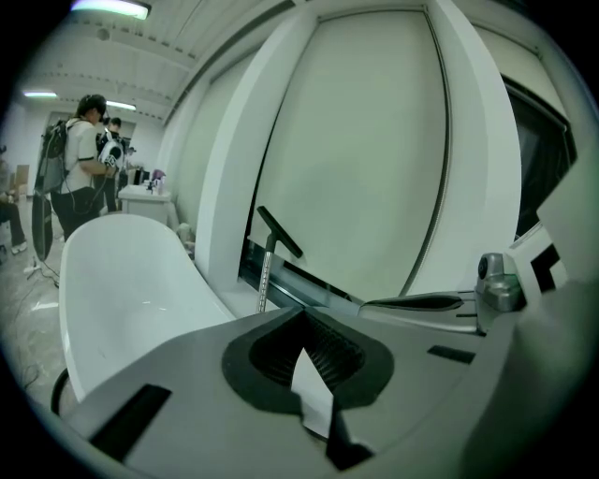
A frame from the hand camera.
[request] Depth estimate for the point at (198, 136), please. Roughly is fine.
[reply] The camera is 49 inches from the point at (198, 136).
[request] Estimate how far from the lens the point at (346, 173) is. Roughly is fine.
[reply] Looks like 19 inches.
[request] What is the Euclidean distance between the point at (318, 289) and the point at (198, 136)? Roughly is fine.
[reply] The distance is about 81 inches.
[request] How far do you reckon the point at (416, 156) is from the point at (346, 173)? Roughly is fine.
[reply] Looks like 10 inches.
[request] Camera-to-point at (227, 165) range? Roughly is fine.
[reply] Approximately 22 inches.
[request] dist the point at (400, 152) to the point at (422, 183)? Roughly is fine.
[reply] Around 5 inches.
[request] Let me know the depth of the point at (318, 289). Roughly is fine.
[reply] That's 35 inches.
